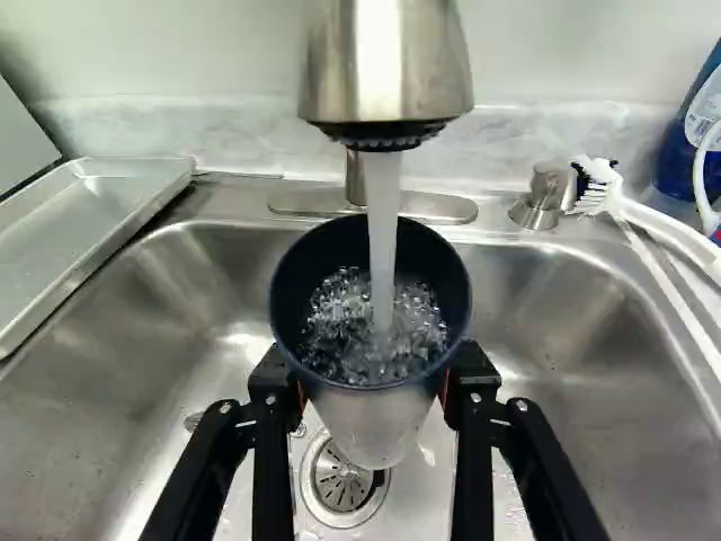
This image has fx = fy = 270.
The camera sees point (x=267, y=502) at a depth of 8.4 centimeters.
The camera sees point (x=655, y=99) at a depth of 29.9 centimeters.
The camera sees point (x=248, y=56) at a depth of 32.8 centimeters.
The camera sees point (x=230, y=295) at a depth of 41.1 centimeters.
